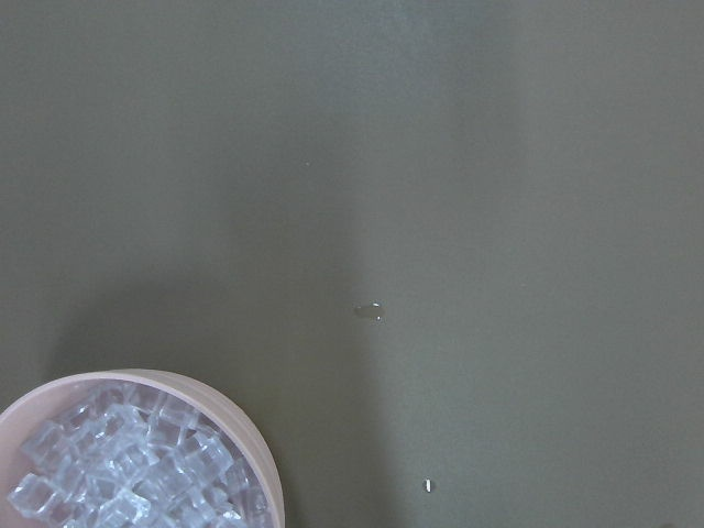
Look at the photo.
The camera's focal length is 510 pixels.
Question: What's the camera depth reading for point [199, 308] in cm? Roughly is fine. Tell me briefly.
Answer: The depth is 39 cm.

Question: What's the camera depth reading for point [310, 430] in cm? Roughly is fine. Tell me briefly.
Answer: The depth is 38 cm.

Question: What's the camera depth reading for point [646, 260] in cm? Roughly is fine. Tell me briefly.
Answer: The depth is 35 cm.

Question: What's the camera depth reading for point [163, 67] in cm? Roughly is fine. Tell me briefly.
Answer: The depth is 38 cm.

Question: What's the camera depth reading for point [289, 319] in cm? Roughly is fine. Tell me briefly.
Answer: The depth is 38 cm.

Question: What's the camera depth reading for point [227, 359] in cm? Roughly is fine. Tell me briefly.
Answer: The depth is 38 cm.

